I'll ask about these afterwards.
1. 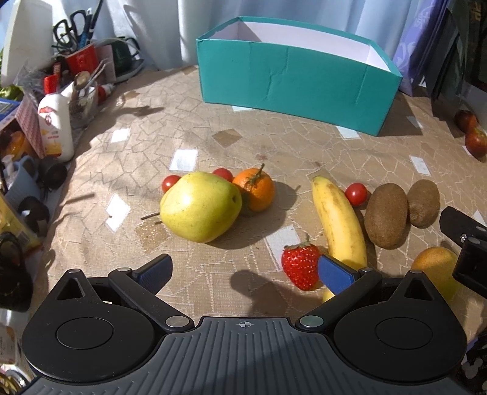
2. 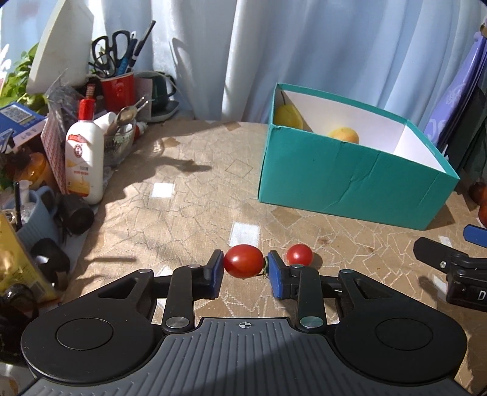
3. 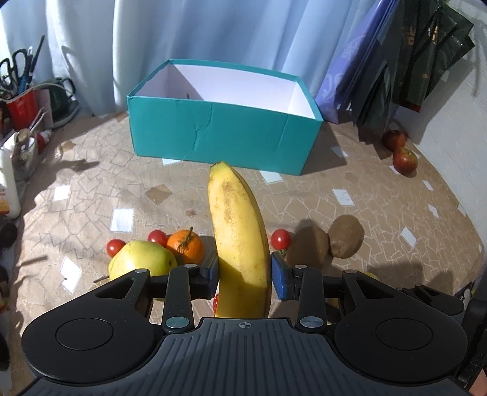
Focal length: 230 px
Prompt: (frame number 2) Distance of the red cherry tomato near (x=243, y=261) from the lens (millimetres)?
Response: 140 mm

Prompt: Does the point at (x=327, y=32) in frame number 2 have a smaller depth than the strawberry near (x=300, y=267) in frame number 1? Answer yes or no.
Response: no

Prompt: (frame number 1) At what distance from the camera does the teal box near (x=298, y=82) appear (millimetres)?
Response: 272 mm

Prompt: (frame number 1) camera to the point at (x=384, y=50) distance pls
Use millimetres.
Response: 470 mm

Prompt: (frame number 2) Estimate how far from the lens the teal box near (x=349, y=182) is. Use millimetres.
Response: 252 mm

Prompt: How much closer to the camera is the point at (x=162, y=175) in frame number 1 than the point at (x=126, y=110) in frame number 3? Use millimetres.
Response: 215 mm

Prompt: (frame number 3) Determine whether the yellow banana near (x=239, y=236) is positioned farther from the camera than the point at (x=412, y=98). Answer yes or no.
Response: no

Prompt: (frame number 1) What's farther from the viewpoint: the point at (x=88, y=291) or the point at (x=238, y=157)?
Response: the point at (x=238, y=157)

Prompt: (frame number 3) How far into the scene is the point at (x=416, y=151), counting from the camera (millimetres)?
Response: 575 mm

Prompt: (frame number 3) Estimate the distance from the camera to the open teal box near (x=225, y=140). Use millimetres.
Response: 326 mm

